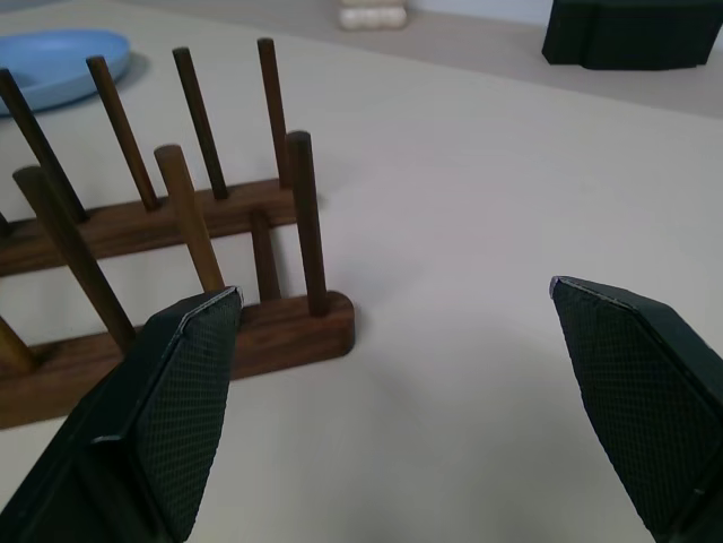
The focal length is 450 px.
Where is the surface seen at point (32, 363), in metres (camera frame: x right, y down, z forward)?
(-0.126, 0.036, 0.171)

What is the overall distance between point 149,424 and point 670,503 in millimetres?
75

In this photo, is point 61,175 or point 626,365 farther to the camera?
point 61,175

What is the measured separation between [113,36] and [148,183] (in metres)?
0.329

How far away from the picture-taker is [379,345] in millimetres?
192

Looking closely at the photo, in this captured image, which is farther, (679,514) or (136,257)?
(136,257)

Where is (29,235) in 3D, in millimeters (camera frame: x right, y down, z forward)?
(-176, -19, 238)

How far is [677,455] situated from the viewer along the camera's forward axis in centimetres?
6.3

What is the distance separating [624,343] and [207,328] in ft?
0.240

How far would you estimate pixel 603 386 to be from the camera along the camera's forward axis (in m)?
0.081

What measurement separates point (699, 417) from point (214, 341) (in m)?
0.078

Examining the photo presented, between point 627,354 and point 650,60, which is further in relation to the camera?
point 650,60

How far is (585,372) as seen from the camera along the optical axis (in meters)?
0.088

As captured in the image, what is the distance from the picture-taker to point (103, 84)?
0.701 feet

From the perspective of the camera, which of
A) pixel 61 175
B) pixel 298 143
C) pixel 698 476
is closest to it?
pixel 698 476

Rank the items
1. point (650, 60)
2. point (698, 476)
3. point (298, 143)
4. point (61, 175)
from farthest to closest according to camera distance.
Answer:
point (650, 60) > point (61, 175) > point (298, 143) > point (698, 476)

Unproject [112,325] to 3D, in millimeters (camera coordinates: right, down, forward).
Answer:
(-88, 19, 160)

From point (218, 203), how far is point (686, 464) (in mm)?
236

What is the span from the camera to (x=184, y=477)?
0.226 ft

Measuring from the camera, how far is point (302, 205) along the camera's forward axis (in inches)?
5.87

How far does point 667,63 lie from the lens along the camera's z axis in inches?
17.69

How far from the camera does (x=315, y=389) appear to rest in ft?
0.582

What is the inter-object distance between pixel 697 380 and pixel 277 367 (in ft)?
0.487
